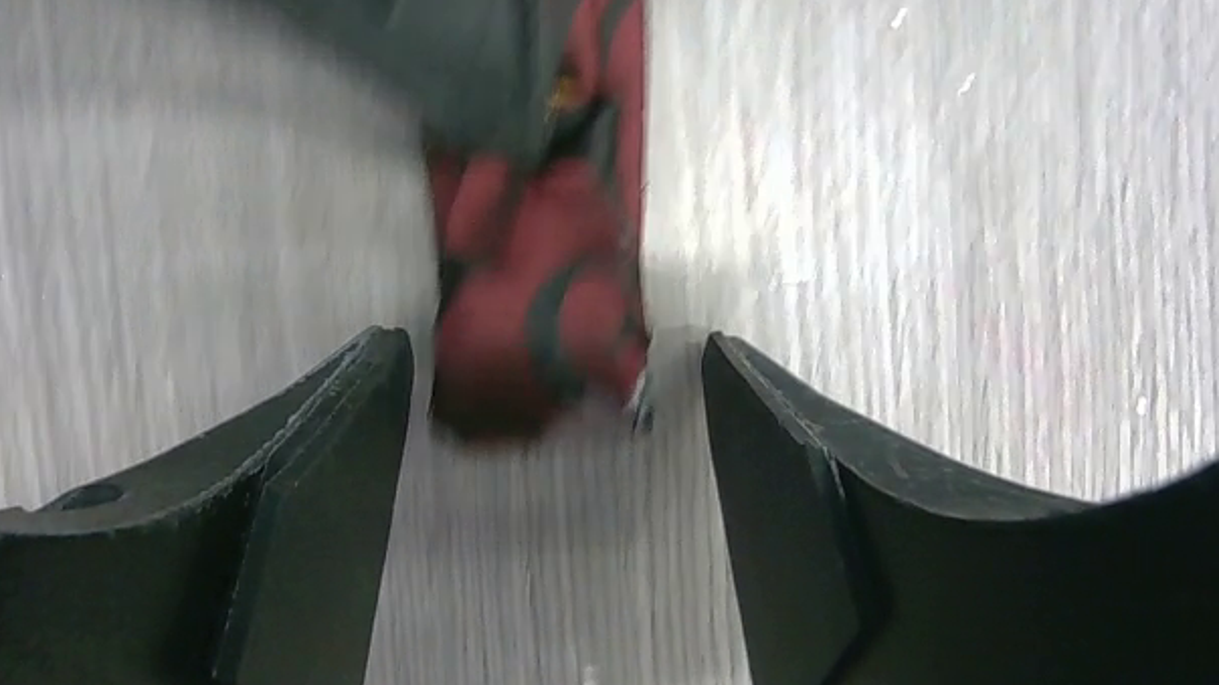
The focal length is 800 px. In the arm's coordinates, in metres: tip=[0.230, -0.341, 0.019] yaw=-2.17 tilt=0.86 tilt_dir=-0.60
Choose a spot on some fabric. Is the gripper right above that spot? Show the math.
Fabric: at (542, 332)
Spot straight below the gripper: (556, 352)
Gap right in the picture ≈ -0.003 m
Gap up in the picture ≈ 0.004 m
Picture right, in the arm's axes = (cos(yaw), sin(yaw)) = (cos(-2.17), sin(-2.17)) = (-0.564, -0.826)
Picture up, in the arm's axes = (-sin(yaw), cos(yaw)) = (0.826, -0.564)
Move = gap right · picture right + gap up · picture up = -0.003 · (-0.564, -0.826) + 0.004 · (0.826, -0.564) = (0.005, 0.000) m
Target = tip + move = (0.230, -0.341) + (0.005, 0.000) = (0.235, -0.341) m
Length of the move = √(0.005² + 0.000²) = 0.005 m
Lined up (within 0.02 m)? 0.005 < 0.02, so yes
